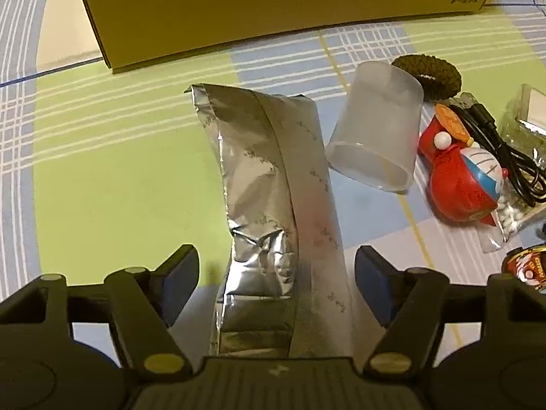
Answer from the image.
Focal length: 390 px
Q: Which way along the image's horizontal axis does the translucent cup need to go to meet the silver foil pouch? Reply with left or right.
A: Left
Q: Does the translucent cup measure over 3 cm across?
A: Yep
Q: The translucent cup stays put; to reach it, must the silver foil pouch move farther from the camera or closer to it?
A: Farther
Q: Is the translucent cup down or up from the silver foil pouch as it appears in the image?
A: Up
